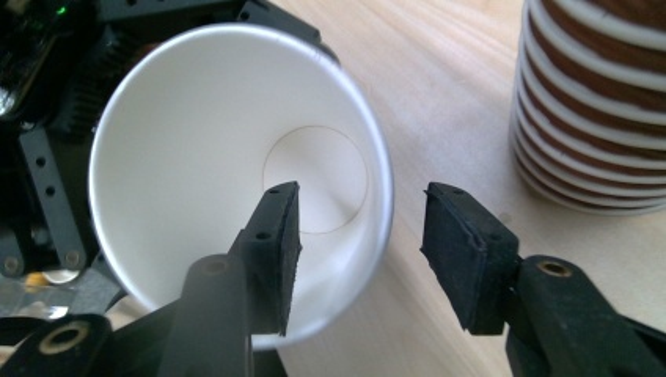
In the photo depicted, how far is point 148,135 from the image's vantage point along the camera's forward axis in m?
0.126

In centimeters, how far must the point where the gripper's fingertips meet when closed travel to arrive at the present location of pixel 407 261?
9.6

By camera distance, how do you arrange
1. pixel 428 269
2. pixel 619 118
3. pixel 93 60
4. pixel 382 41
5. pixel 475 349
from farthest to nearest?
1. pixel 382 41
2. pixel 428 269
3. pixel 475 349
4. pixel 93 60
5. pixel 619 118

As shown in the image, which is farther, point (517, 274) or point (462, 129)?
point (462, 129)

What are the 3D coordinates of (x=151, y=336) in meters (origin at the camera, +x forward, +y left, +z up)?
(0.060, 0.032, -0.026)

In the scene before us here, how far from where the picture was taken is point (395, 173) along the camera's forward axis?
217 millimetres

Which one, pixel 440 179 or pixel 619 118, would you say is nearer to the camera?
pixel 619 118

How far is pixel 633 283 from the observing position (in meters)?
0.153

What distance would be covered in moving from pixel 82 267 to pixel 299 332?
84 mm

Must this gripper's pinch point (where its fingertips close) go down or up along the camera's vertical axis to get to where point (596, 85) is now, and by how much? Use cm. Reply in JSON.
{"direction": "up", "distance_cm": 3.6}

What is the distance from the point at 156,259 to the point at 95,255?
0.024 meters

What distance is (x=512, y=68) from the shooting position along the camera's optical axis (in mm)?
210

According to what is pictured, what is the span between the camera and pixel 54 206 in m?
0.123

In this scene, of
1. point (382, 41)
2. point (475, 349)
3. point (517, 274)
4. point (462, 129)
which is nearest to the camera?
point (517, 274)

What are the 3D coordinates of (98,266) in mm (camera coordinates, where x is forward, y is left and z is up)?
(126, 87, -29)

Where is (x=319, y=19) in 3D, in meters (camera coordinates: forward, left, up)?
(0.294, 0.011, 0.146)

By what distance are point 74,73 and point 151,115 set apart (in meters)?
0.039

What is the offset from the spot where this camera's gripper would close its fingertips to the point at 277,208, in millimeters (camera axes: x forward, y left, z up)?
(-27, 23, 2)

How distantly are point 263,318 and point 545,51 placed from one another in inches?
4.57

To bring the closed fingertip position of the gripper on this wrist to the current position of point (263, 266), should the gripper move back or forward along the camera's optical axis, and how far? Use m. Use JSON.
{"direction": "back", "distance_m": 0.041}

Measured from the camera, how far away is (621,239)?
0.525ft

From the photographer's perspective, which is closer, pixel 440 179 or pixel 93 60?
pixel 93 60

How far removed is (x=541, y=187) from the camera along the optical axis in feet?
0.569

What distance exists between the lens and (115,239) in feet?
0.382

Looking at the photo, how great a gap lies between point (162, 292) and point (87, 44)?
0.100m

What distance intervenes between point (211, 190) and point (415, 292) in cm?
12.0

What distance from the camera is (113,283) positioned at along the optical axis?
124 millimetres
